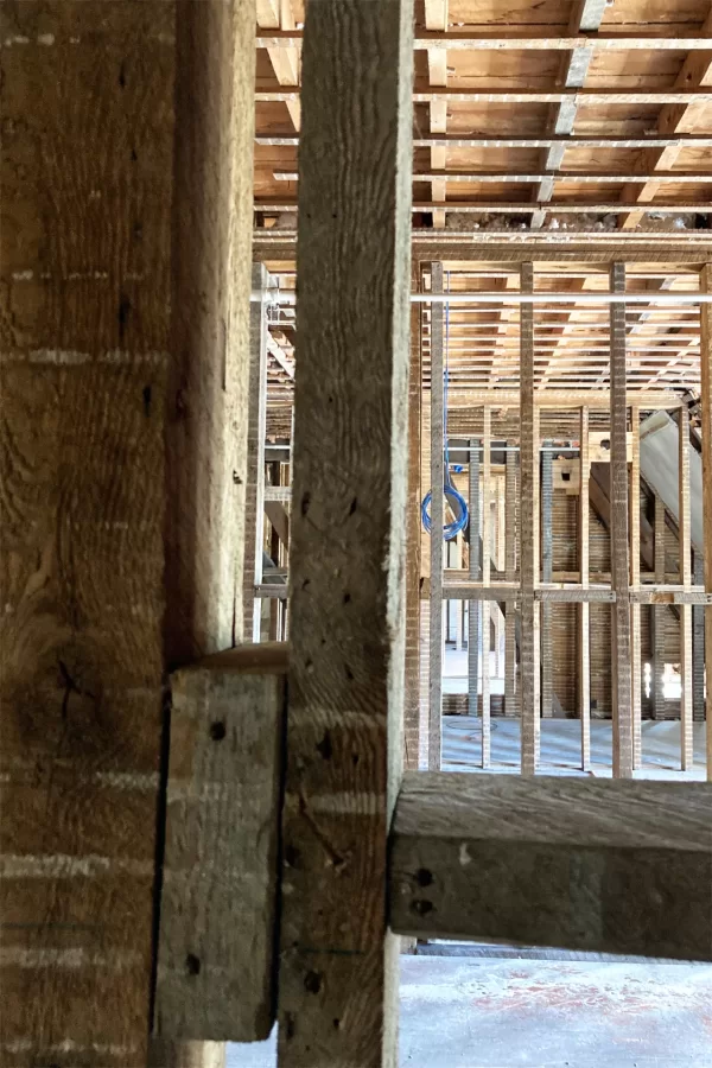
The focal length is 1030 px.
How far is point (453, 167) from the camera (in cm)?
410.9
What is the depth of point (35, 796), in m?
1.724
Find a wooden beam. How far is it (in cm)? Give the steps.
Pixel: (621, 540)
Endpoints: (617, 262), (621, 775)
Apparent span = sqrt((621 - 617)^2 + (775 - 262)^2) = 513 px
True span: about 221.1 cm
Depth = focal length * true span / apparent span = 1030 * 221.1 / 513 = 443.9 cm
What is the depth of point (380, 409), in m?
1.706
